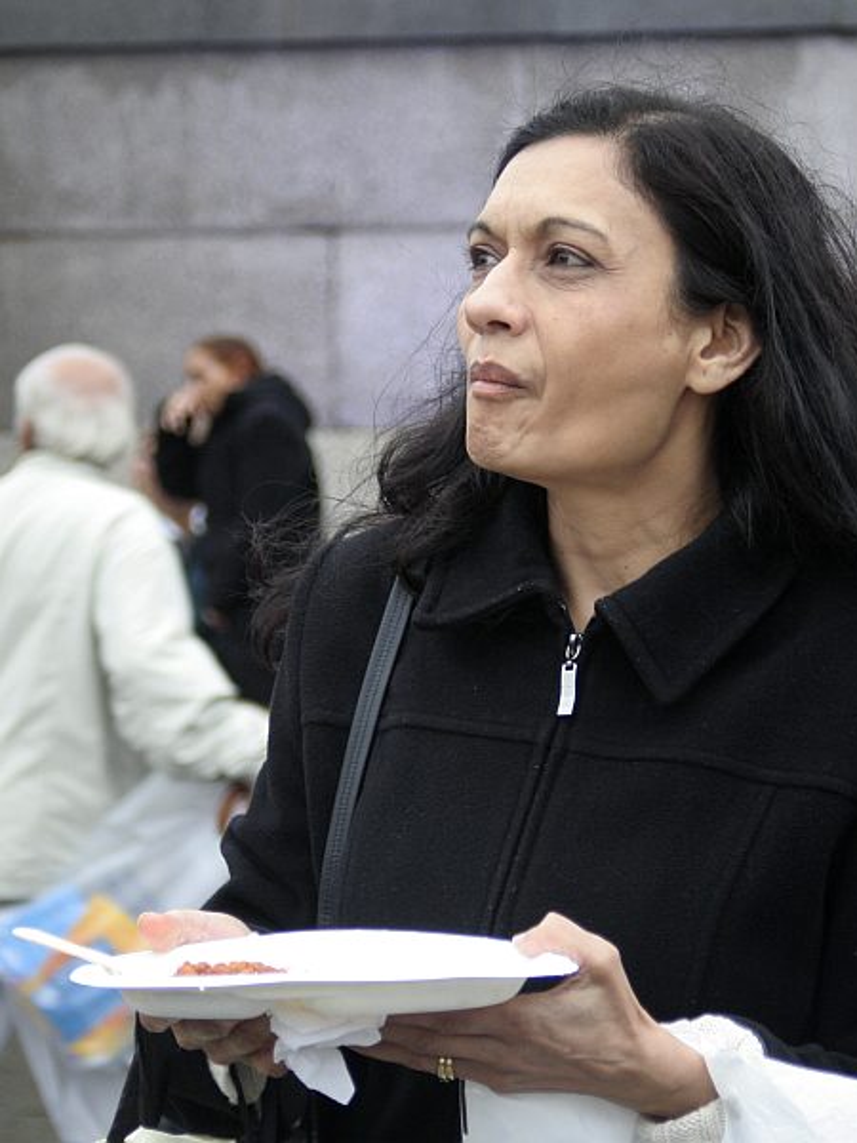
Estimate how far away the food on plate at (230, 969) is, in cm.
204.7
